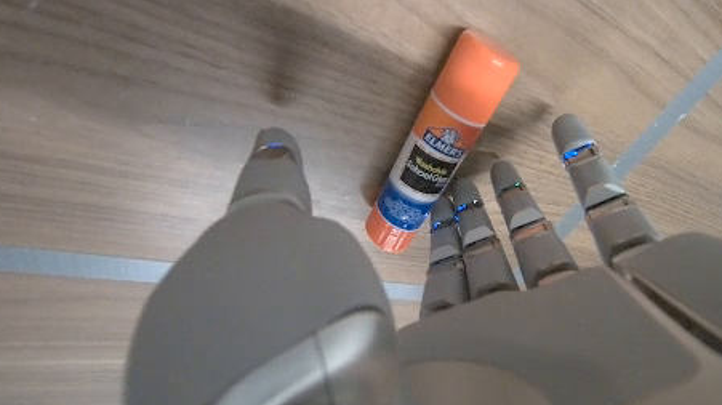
- the glue stick aperture needed: 26 millimetres
- max dimension of the glue stick: 104 millimetres
- the glue stick depth estimate: 136 millimetres
